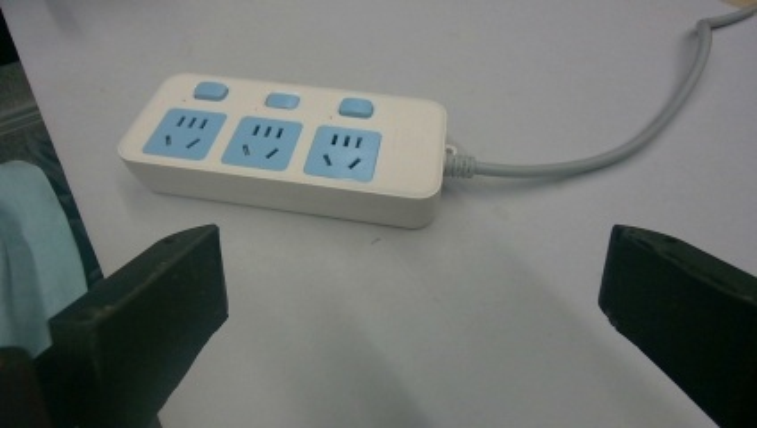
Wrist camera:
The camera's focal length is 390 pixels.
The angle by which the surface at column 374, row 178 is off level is 1 deg.
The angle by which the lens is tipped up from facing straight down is 33 deg.
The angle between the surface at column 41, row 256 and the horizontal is 1 deg.
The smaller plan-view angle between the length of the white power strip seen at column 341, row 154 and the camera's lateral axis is 9 deg.
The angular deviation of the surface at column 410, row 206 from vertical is 2 deg.
